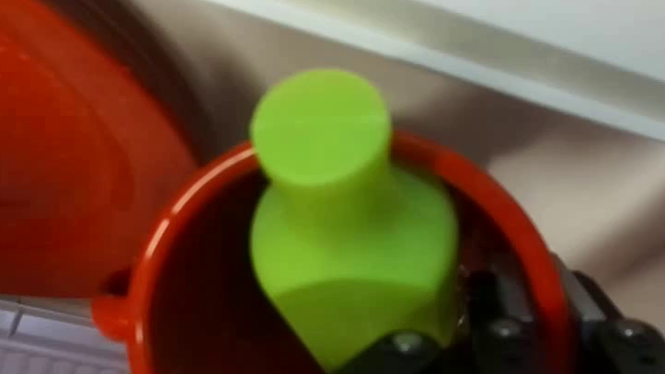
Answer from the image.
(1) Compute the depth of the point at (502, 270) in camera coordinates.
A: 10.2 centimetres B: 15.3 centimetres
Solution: B: 15.3 centimetres
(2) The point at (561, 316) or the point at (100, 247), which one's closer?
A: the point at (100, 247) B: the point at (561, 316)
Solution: B: the point at (561, 316)
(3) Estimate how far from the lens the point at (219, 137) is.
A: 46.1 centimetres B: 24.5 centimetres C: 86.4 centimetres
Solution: B: 24.5 centimetres
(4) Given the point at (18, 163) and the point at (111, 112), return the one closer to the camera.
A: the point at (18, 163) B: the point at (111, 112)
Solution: B: the point at (111, 112)
